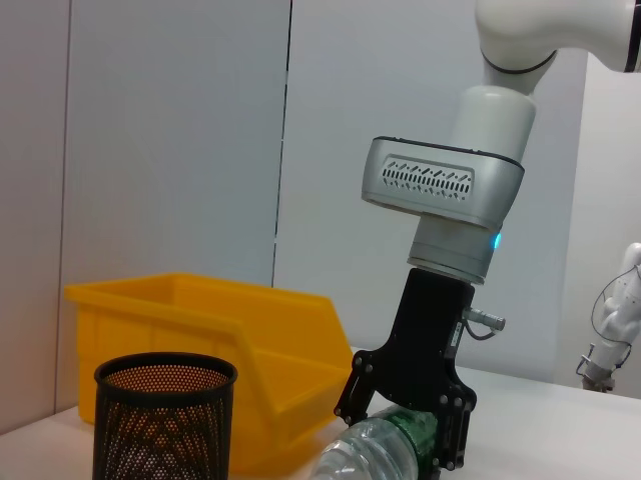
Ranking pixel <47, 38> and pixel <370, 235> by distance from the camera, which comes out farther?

Pixel <370, 235>.

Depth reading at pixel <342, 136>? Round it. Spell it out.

Eighty-six centimetres.

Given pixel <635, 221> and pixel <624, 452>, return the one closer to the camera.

Pixel <624, 452>.

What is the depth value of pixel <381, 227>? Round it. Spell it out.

Eighty-five centimetres.

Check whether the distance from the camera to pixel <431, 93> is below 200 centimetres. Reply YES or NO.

YES.

